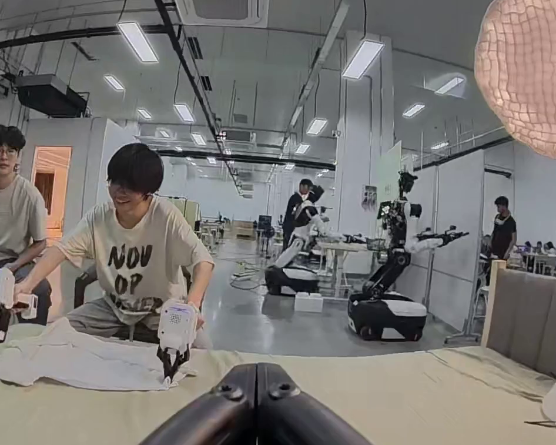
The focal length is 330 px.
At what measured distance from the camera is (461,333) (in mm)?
2798

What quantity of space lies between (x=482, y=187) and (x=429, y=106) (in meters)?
5.73

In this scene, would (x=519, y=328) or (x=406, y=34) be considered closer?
(x=519, y=328)

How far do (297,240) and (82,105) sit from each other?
18.916 ft

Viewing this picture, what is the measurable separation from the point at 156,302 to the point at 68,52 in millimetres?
7424

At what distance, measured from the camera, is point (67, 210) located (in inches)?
250.17

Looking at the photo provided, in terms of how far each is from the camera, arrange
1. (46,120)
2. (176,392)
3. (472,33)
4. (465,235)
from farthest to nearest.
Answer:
1. (46,120)
2. (472,33)
3. (465,235)
4. (176,392)

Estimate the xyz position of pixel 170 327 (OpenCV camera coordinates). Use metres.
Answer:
(-0.291, 0.287, 0.848)

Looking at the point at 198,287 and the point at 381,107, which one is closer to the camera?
the point at 198,287

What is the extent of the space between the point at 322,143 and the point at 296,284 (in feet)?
15.38

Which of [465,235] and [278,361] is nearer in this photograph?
[278,361]

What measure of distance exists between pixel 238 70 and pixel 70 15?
4.12m

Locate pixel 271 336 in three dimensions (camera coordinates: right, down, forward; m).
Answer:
(-0.045, 0.981, 2.759)

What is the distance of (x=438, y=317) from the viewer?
3369mm

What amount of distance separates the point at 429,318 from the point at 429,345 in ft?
3.07

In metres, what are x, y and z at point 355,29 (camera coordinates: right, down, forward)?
(1.621, -3.880, 5.895)

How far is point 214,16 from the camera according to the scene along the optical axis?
329.3 cm

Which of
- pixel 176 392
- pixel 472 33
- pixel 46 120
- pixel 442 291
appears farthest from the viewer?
pixel 46 120

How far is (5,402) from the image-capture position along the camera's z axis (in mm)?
521

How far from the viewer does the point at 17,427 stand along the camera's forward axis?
0.46 m

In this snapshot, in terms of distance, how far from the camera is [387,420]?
726 millimetres

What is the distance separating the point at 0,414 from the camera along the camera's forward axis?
0.47 metres

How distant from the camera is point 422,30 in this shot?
5.50m
